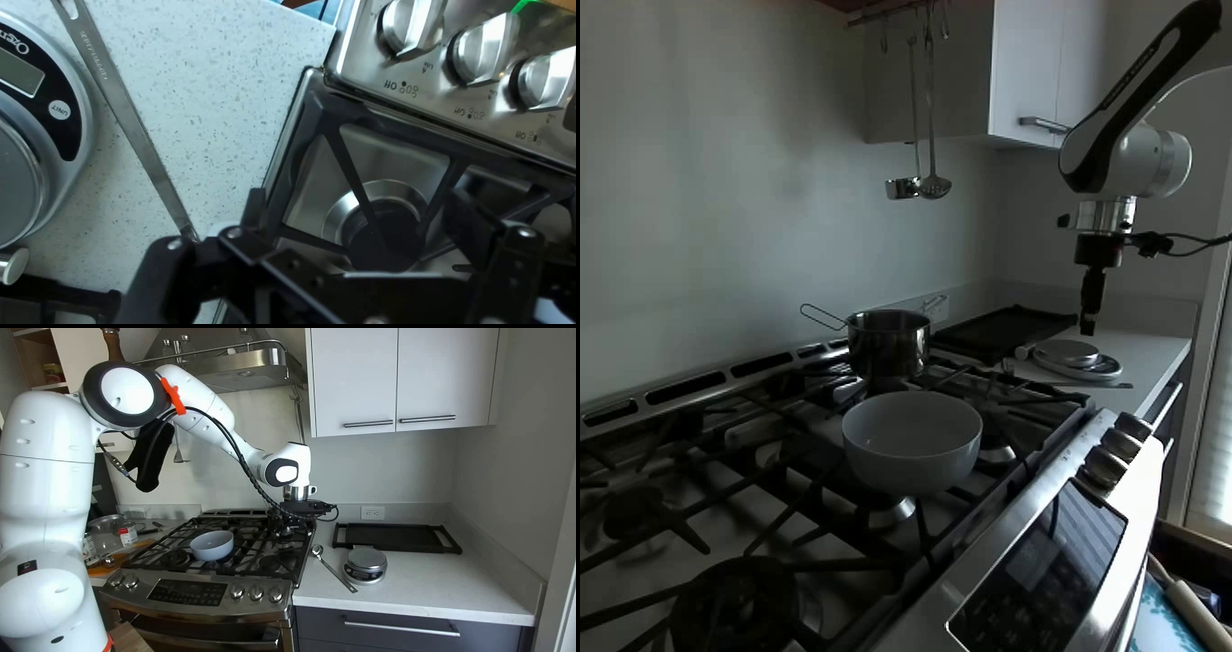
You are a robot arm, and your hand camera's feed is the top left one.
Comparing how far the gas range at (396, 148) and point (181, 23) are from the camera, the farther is the gas range at (396, 148).
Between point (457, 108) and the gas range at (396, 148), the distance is 7 centimeters.
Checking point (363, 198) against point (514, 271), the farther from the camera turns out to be point (363, 198).
